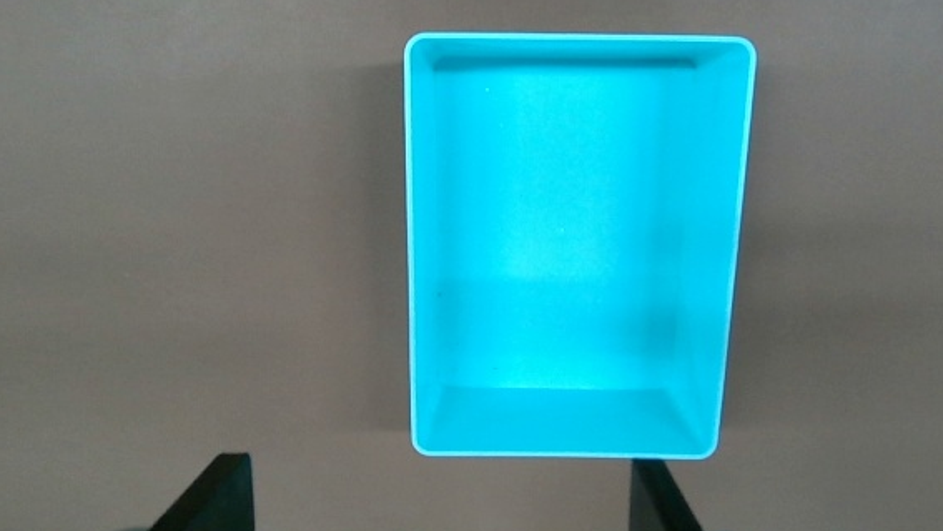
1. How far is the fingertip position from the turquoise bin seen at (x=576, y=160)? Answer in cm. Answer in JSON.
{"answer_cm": 39.8}
